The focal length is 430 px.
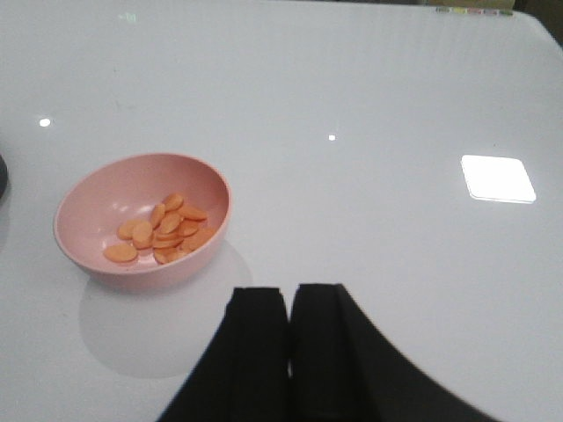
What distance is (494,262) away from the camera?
0.37 meters

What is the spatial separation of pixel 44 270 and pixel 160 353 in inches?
5.29

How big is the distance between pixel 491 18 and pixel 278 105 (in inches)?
16.90

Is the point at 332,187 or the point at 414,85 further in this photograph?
the point at 414,85

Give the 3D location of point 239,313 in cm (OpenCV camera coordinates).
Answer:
(-1.1, 2.6, 10.1)

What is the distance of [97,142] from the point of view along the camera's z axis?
485mm

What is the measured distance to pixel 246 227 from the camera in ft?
1.29

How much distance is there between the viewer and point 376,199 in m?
0.42

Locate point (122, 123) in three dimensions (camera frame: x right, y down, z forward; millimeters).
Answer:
(-191, -92, 510)

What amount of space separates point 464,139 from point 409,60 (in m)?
0.18

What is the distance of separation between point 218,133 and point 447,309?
30.6 centimetres

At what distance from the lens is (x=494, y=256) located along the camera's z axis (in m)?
0.38

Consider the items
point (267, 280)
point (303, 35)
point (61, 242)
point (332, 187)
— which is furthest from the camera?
point (303, 35)

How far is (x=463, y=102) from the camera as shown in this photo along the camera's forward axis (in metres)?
0.54

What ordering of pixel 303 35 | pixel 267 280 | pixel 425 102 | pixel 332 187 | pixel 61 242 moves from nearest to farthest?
pixel 61 242
pixel 267 280
pixel 332 187
pixel 425 102
pixel 303 35

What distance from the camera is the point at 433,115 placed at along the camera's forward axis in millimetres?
521

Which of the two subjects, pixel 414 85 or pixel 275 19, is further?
pixel 275 19

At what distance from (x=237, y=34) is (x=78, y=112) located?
0.28m

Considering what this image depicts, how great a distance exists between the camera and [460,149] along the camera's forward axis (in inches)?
18.72

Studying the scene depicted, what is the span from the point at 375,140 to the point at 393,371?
1.416ft

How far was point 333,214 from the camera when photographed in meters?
0.41

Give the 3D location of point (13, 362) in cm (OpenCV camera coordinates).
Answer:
(-19.3, 11.4, 30.8)

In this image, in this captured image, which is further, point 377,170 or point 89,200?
point 377,170
